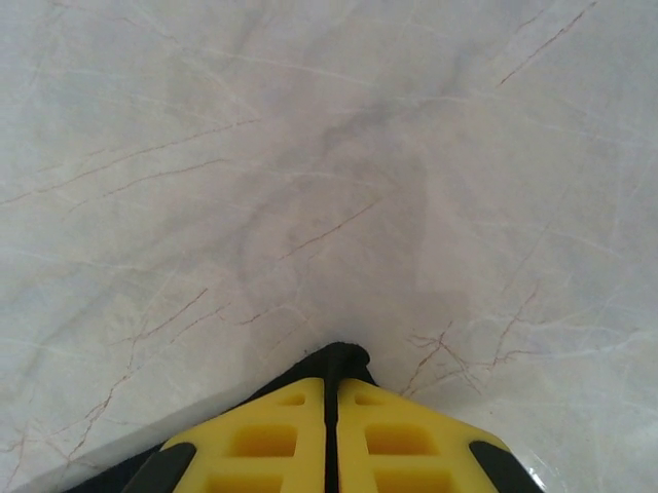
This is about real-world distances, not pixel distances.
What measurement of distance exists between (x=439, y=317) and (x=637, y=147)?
5.4cm

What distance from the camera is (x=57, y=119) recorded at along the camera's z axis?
93 millimetres

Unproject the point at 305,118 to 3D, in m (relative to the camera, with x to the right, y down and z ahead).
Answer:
(-0.004, -0.028, 0.088)

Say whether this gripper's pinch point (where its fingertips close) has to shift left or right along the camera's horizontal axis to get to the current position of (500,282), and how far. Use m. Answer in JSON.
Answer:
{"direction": "right", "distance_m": 0.037}

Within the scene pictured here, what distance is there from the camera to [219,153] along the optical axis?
0.297 feet

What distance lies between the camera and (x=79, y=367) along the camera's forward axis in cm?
9.9

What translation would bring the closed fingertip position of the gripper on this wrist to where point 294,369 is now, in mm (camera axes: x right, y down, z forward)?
(-8, -7, 2)

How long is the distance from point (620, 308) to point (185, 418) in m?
0.103

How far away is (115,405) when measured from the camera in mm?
99

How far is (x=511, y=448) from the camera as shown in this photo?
92 mm

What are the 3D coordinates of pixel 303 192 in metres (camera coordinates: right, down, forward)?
(-0.005, -0.012, 0.090)

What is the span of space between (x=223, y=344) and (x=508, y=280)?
0.066 metres

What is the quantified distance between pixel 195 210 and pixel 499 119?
2.73 inches

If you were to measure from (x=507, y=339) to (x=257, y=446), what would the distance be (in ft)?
0.189

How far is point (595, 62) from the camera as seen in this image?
0.270 feet

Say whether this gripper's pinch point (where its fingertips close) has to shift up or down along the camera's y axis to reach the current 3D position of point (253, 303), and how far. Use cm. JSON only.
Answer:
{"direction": "up", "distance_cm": 2.2}

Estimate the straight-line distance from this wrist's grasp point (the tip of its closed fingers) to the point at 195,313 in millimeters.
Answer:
37

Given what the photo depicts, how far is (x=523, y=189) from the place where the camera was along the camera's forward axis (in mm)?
86

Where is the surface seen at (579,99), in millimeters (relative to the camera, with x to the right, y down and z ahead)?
(53, -31, 83)

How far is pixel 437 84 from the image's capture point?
85mm

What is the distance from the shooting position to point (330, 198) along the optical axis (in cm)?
9.0

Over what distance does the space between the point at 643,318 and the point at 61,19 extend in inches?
5.72
